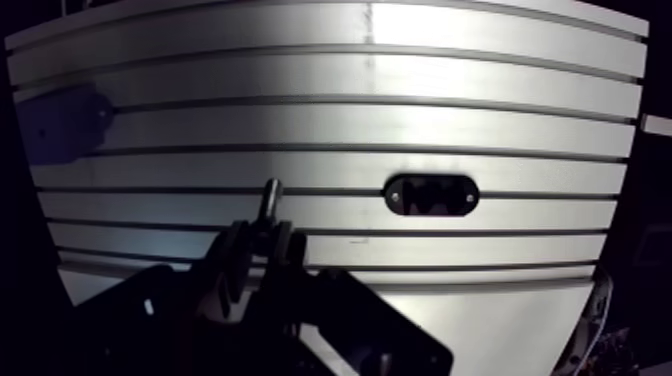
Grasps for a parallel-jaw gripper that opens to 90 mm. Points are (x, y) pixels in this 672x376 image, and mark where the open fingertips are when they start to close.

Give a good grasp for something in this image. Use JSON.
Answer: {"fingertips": [[66, 84], [82, 159]]}

